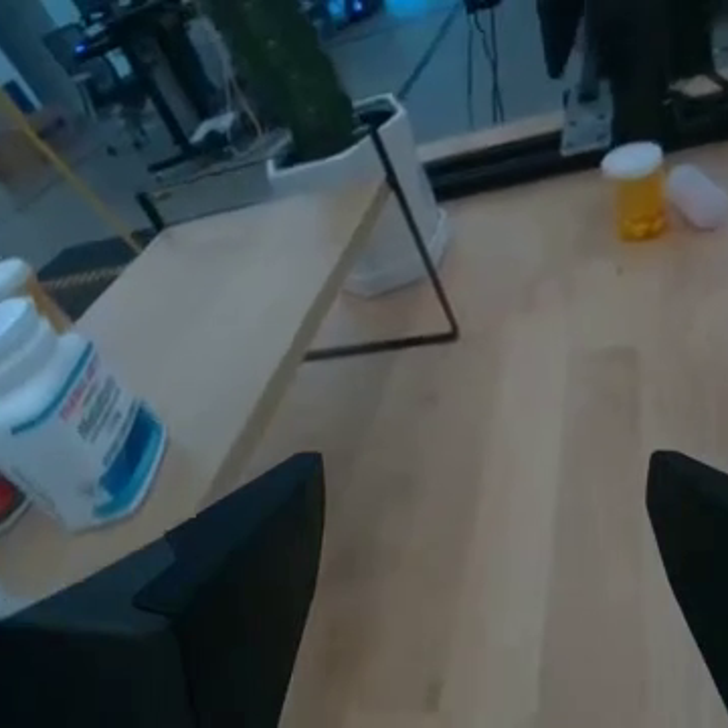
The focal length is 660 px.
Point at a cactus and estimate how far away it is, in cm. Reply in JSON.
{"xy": [294, 69], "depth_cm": 52.0}
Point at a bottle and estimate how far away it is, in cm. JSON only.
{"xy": [55, 423], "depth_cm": 22.6}
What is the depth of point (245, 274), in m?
0.40
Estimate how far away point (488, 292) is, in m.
0.57
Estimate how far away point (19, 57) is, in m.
4.90
